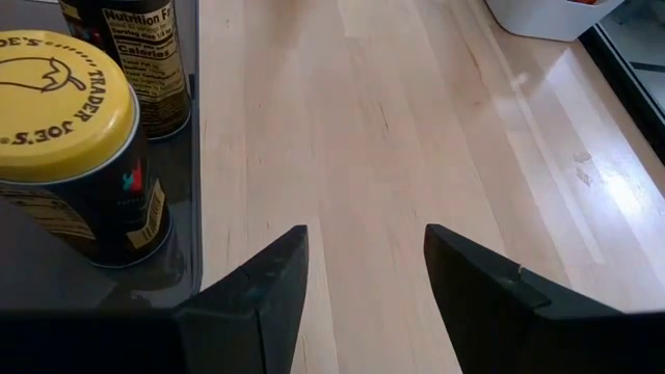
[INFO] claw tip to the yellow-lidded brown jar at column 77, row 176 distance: 9 cm
